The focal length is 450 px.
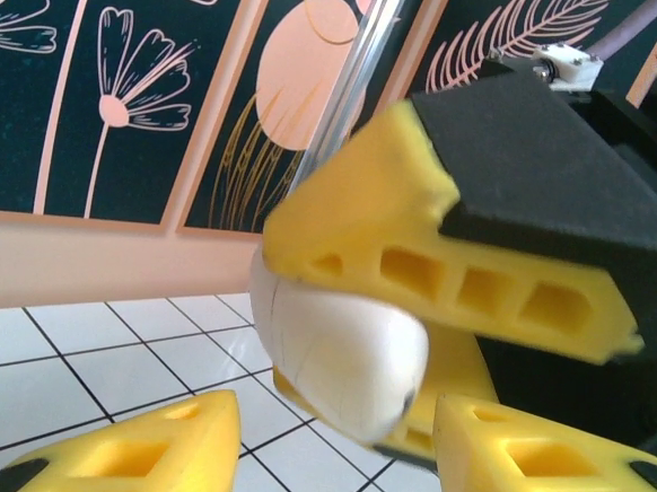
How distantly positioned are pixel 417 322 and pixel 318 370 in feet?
0.07

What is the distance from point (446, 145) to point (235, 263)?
76.2 cm

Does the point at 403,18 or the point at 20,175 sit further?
the point at 403,18

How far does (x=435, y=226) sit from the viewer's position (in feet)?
0.21

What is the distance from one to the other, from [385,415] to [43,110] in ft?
1.66

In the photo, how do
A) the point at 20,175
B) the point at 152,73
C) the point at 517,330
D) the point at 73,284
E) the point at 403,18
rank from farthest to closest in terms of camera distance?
the point at 403,18 > the point at 73,284 > the point at 152,73 > the point at 20,175 > the point at 517,330

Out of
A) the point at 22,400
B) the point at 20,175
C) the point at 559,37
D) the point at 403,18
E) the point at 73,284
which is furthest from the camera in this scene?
the point at 403,18

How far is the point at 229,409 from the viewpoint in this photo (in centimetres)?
8.4

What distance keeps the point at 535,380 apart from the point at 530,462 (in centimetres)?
5.9

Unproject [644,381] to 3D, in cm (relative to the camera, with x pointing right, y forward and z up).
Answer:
(6.7, 9.4, -2.9)

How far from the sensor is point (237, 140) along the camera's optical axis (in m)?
0.68

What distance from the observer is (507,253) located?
6.5 centimetres

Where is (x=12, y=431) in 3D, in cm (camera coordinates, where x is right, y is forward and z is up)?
(-25.8, 36.1, -15.2)

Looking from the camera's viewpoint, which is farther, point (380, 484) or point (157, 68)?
point (157, 68)

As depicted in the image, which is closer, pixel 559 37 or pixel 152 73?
pixel 152 73

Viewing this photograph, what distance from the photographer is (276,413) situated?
1.741ft

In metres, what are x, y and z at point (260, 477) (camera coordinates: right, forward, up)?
(-0.066, 0.426, -0.224)

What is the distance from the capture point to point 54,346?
1.563 ft

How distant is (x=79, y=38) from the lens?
450mm

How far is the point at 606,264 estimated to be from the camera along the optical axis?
61 millimetres

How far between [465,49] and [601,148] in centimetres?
73.0

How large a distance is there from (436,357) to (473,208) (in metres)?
0.07

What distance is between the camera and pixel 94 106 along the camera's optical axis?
0.49 meters
